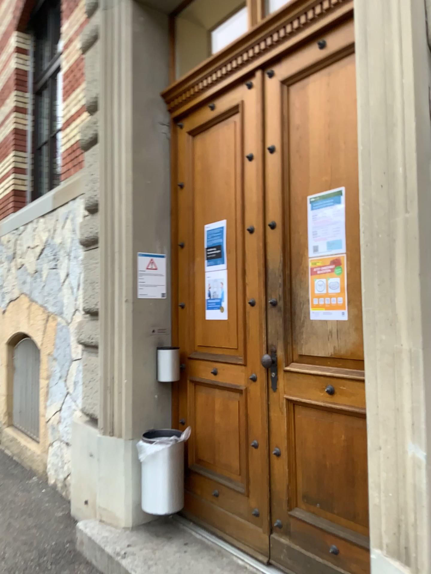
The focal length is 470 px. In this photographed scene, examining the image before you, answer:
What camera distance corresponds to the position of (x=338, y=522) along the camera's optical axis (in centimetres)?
207

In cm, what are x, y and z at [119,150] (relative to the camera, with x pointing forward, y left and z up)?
(310, 62, 85)

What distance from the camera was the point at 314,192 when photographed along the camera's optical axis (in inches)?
89.6

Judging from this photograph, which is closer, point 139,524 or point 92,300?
point 139,524

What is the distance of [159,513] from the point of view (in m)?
2.77

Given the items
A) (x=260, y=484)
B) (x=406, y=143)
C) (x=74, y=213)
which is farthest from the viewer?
(x=74, y=213)

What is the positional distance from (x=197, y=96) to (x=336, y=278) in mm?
1561

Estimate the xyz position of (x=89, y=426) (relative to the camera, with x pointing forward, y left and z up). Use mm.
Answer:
(3418, 899, -1048)

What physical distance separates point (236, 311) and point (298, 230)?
2.02 feet

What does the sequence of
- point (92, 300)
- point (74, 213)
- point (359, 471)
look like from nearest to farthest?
point (359, 471), point (92, 300), point (74, 213)

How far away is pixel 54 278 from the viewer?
14.4 feet

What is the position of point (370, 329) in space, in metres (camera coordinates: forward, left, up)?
(1.60, -0.53, -0.17)

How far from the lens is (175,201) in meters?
3.17

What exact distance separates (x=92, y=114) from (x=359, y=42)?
8.78 ft

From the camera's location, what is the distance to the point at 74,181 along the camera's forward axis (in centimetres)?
409

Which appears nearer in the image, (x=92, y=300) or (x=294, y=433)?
(x=294, y=433)

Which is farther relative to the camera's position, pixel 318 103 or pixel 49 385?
pixel 49 385

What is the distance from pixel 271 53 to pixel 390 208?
140cm

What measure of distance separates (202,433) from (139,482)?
1.52ft

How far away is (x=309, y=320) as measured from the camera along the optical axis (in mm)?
2305

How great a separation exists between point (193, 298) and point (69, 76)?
9.64ft

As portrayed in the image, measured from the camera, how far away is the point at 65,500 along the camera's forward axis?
392 cm

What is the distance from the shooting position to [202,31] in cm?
338
